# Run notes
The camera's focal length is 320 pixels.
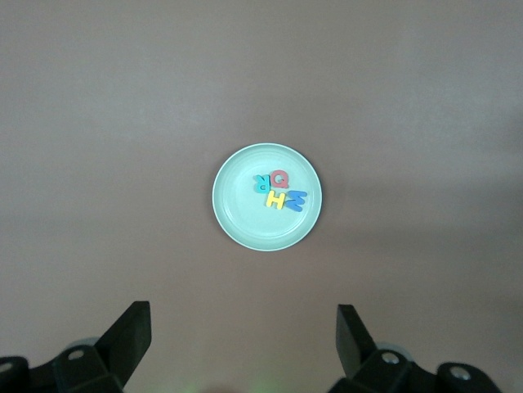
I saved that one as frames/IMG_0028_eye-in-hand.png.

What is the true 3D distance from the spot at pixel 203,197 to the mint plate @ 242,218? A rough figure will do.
approximately 3 inches
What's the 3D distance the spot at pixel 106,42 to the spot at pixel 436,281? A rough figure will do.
approximately 30 inches
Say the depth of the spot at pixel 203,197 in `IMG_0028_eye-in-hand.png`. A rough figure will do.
approximately 24 inches
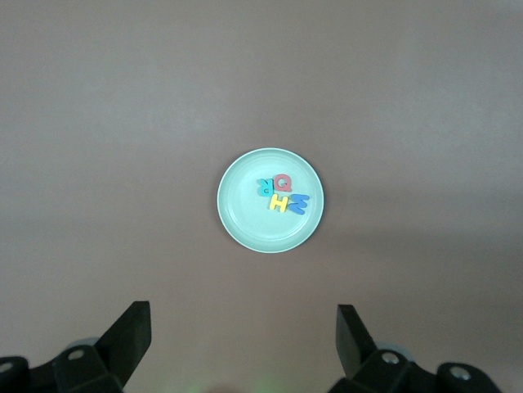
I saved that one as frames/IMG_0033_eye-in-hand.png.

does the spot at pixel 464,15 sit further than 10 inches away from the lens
yep
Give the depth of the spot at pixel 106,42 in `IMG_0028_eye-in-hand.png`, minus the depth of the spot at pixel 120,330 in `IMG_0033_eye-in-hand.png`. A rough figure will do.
17 inches
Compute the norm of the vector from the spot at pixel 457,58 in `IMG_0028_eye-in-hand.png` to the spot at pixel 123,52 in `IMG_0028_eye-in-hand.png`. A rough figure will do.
approximately 23 inches
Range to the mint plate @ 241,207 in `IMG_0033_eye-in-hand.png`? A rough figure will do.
approximately 24 inches
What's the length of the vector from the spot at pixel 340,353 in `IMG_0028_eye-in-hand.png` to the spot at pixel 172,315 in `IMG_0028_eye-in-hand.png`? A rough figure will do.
approximately 23 inches
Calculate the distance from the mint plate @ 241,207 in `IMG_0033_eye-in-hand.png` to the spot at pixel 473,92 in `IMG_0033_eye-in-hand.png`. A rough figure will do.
approximately 19 inches
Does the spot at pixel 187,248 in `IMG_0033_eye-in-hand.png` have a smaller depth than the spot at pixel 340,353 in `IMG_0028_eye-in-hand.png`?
nope
